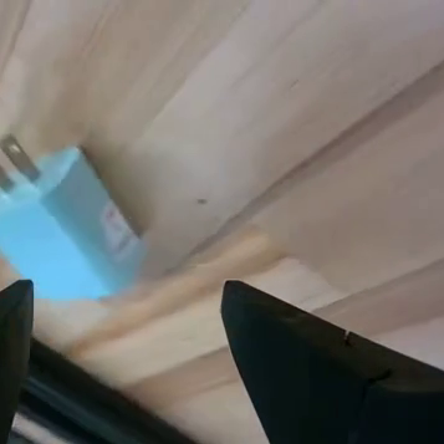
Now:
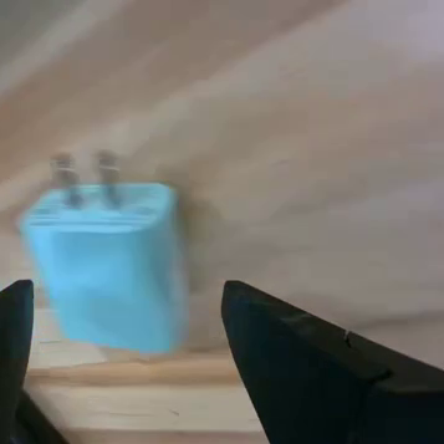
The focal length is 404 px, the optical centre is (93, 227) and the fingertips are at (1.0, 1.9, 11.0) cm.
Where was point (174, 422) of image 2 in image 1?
[191, 348]
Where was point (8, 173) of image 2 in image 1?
out of view
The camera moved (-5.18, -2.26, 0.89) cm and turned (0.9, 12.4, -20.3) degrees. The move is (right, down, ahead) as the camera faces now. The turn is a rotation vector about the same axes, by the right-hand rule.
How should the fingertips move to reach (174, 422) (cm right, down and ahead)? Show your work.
Match in image 1: (191, 348)
Lens distortion: small
Without the rotation = (191, 348) rotated by (-0.9, -12.4, 20.3) degrees = (56, 364)
Shift in x = 56 - 174 = -118 px
Pixels from centre = 56 - 93 = -37 px
Depth = (focal length · move right - pixels from centre · move ahead) / shift = (404 · (-5.18) - (-37) · 0.89) / (-118) = (-2092.72 - (-32.93)) / (-118) = -2059.79 / (-118) = 17.5 cm
Right of the camera = (x - centre x) · depth / focal length = (174 - 93) · 17.5 / 404 = 3.5 cm
Down from the camera = (y - centre y) · depth / focal length = (422 - 227) · 17.5 / 404 = 8.4 cm
From the fingertips = (right, down, depth) - fingertips = (3.5, 8.4, 17.5) - (1.0, 1.9, 11.0) = (2.5, 6.5, 6.5) cm
Would closing now pinch that exact spot? no
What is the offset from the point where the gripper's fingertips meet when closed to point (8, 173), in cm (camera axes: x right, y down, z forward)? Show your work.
Match in image 1: out of view, so can't triangulate
Depth by eye ≈ 14.4 cm
Right of the camera = (x - centre x) · depth / focal length = (8 - 93) · 14.4 / 404 = -3.0 cm
Down from the camera = (y - centre y) · depth / focal length = (173 - 227) · 14.4 / 404 = -1.9 cm
From the fingertips = (right, down, depth) - fingertips = (-3.0, -1.9, 14.4) - (1.0, 1.9, 11.0) = (-4.0, -3.8, 3.4) cm
Would closing now pinch that exact spot? no
